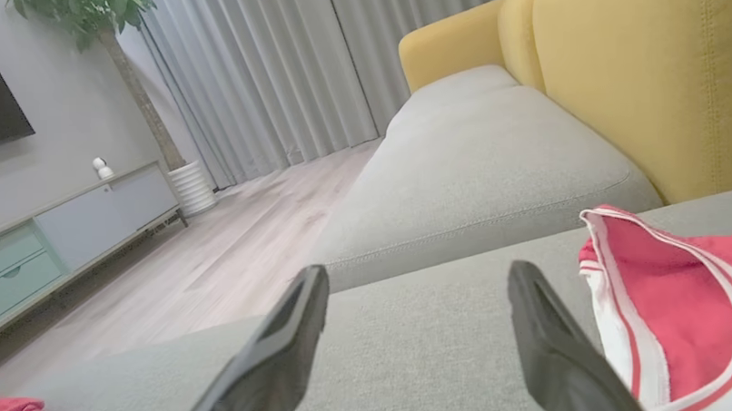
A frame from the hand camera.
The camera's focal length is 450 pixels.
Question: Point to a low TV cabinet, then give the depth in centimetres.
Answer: x=12, y=251, 217 centimeters

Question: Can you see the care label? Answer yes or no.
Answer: No

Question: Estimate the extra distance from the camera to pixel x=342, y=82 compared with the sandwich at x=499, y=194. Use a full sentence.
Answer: I can't answer that: there isn't a sandwich in the photo.

